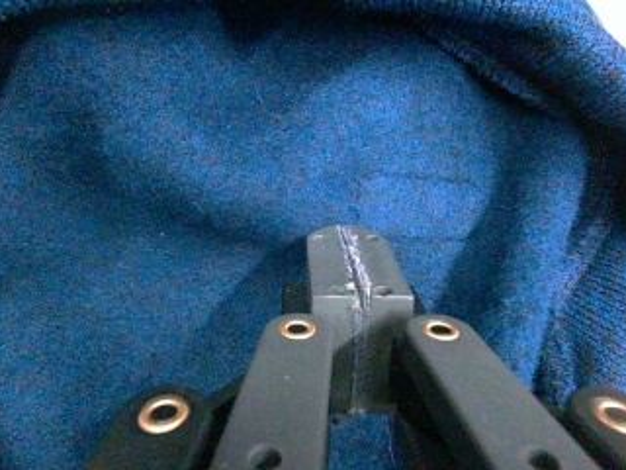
<question>how far away is the spot at pixel (47, 343) from the camera in this shot</question>
<answer>4.0 inches</answer>
<question>Hey, which is nearer the camera, the blue knit at (134, 196) or the spot at pixel (474, 93)?</question>
<answer>the blue knit at (134, 196)</answer>
<question>what's the real distance the blue knit at (134, 196) to the spot at pixel (308, 91)</question>
<answer>2.1 inches</answer>
<question>Report the depth value at the spot at pixel (525, 75).</question>
<answer>4.6 inches</answer>
<question>Give me the depth of the spot at pixel (308, 91).</question>
<answer>4.6 inches</answer>
